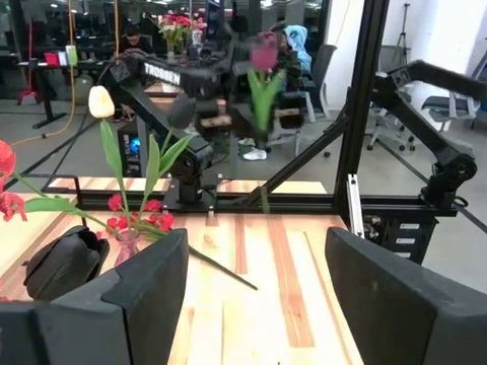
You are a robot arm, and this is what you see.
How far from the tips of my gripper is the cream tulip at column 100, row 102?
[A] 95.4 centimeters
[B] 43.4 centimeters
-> B
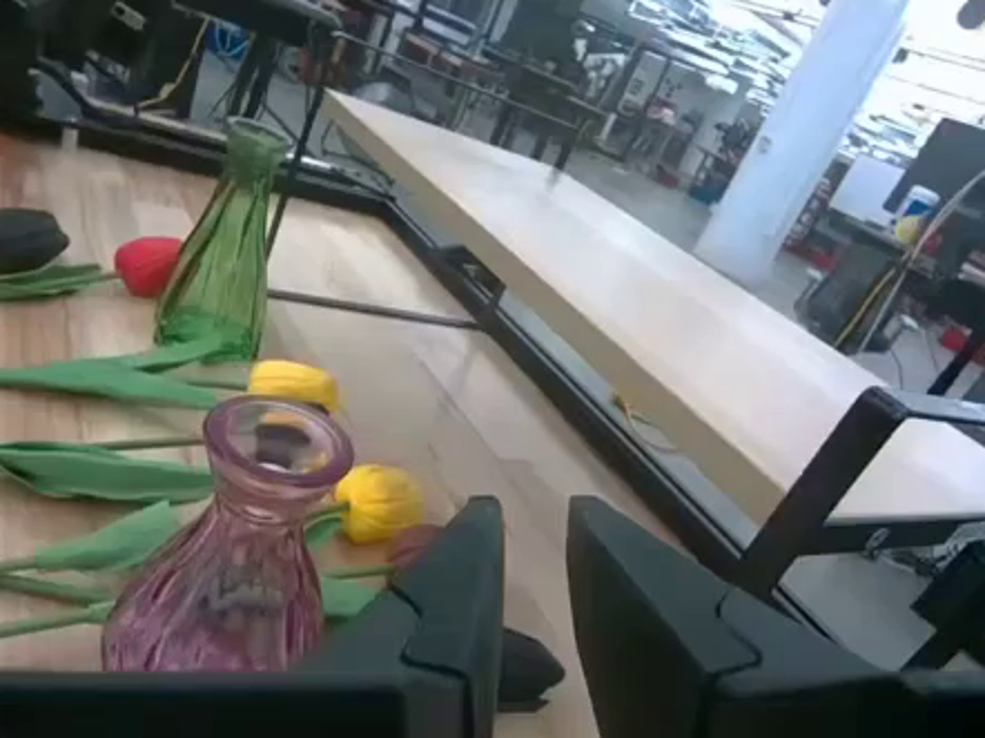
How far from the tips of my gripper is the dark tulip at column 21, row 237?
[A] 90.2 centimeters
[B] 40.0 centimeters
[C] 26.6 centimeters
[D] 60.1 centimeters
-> B
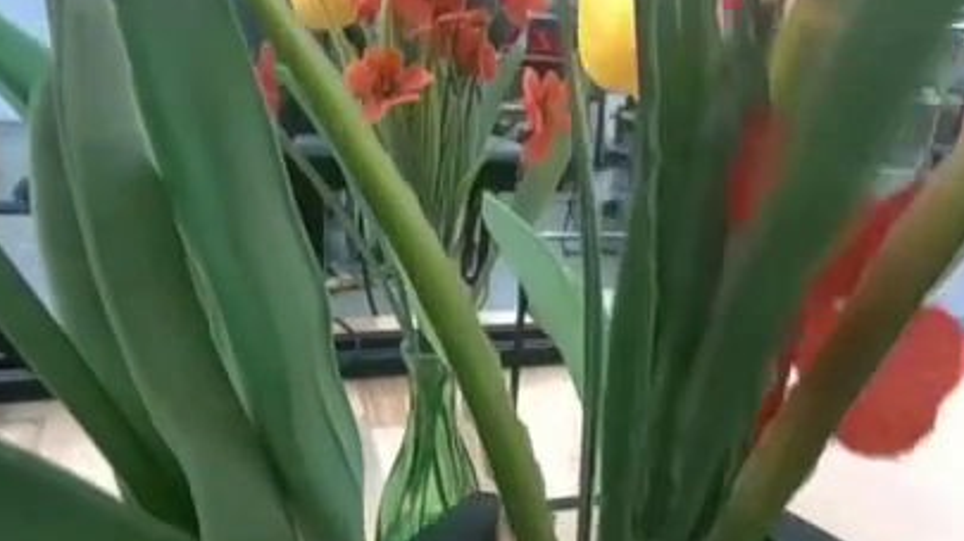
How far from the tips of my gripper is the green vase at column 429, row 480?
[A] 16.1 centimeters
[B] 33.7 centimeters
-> B
